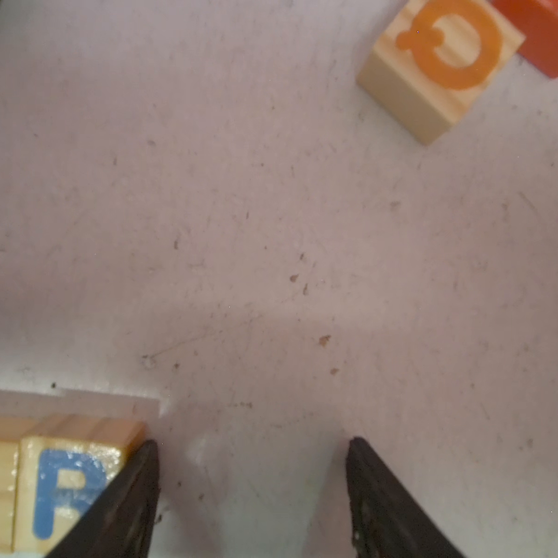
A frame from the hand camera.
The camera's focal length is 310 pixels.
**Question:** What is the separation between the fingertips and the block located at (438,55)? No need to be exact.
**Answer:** 0.12 m.

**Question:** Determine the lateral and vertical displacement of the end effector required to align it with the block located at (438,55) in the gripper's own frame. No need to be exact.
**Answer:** Right by 0.05 m; up by 0.10 m.

